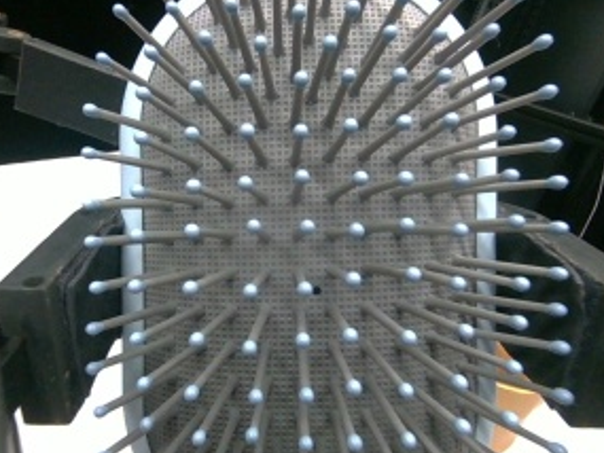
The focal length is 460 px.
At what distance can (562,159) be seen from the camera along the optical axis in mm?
1544

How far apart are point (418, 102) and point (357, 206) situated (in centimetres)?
2.1

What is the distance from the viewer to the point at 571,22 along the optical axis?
1.417 metres

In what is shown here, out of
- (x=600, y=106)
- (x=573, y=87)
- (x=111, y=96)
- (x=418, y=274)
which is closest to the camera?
(x=418, y=274)

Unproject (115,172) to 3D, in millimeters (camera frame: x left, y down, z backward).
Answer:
(186, -54, -443)

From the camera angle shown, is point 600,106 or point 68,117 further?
point 600,106

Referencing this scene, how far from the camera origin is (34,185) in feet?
1.264

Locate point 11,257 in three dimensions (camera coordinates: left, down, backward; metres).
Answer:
(0.198, 0.021, -0.298)

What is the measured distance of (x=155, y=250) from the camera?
8.1cm

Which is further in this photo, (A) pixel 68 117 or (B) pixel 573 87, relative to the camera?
(B) pixel 573 87

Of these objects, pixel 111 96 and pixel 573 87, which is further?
pixel 573 87

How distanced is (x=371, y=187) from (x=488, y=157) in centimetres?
2.3

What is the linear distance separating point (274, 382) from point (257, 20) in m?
0.067

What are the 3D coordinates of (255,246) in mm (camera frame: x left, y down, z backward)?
(9, 4, -85)

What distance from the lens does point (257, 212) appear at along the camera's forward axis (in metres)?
0.084

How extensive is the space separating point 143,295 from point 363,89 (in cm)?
5.5

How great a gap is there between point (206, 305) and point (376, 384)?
0.111 feet

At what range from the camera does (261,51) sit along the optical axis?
74 mm

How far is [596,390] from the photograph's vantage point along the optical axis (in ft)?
0.242

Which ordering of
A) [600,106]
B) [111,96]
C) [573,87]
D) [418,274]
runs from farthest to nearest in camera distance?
[600,106]
[573,87]
[111,96]
[418,274]

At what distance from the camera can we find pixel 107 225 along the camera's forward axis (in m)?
0.074

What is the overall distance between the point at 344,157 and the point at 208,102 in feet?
0.086

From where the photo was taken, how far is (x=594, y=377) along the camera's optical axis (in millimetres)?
73
